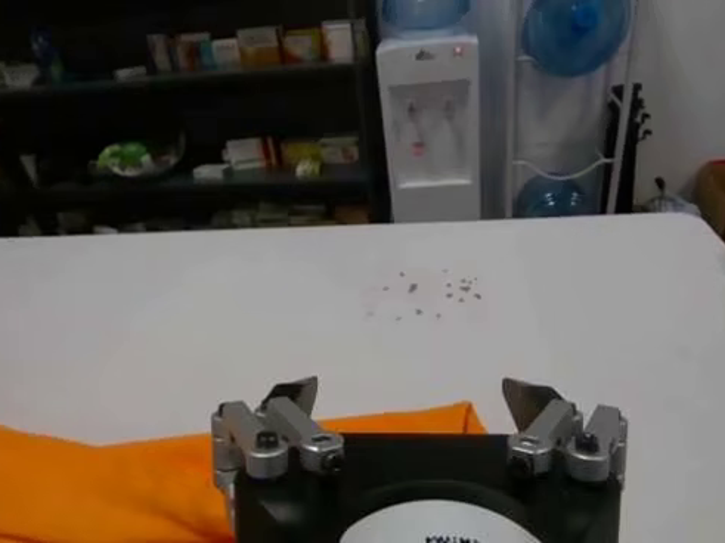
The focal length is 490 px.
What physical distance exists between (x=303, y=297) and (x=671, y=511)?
37.0 cm

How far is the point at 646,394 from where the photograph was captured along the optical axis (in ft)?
1.17

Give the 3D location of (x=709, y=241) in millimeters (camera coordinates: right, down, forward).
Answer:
(383, -34, 514)

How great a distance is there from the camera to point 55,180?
205.2cm

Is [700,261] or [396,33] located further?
[396,33]

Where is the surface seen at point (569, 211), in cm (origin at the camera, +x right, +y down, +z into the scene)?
(69.9, -20.2, 160.8)

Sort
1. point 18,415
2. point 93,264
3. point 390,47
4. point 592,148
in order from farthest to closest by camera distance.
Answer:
point 592,148 > point 390,47 > point 93,264 > point 18,415

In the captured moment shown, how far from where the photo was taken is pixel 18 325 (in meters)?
0.56

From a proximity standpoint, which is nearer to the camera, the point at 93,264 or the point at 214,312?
the point at 214,312

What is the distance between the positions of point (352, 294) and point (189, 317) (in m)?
0.17

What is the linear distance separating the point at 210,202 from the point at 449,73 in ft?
3.97

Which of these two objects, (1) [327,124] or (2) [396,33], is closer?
(2) [396,33]

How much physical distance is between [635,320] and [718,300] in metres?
0.09

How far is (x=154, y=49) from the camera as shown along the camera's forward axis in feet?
6.09

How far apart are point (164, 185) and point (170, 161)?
0.13m

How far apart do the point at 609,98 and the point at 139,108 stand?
1.81 metres

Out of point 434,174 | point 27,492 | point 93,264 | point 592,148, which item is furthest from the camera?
point 592,148

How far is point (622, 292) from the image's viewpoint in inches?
18.19

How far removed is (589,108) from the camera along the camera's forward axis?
1727 mm

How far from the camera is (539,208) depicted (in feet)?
5.35

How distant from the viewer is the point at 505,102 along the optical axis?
173.6 centimetres

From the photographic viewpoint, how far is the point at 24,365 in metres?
0.50

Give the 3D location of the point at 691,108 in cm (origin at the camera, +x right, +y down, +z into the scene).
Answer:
(117.0, -58.0, 166.2)
